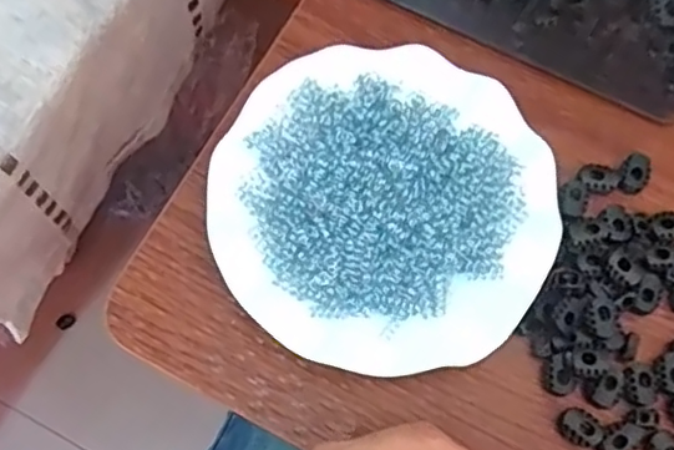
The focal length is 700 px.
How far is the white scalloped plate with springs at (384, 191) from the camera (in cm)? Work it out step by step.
Edges: (205, 214), (560, 214)
Physical size ≈ 19.6 cm
Apparent size = 560 − 205 = 355 px
Depth = focal length × physical size / apparent size = 700 × 19.6 / 355 = 38.6 cm
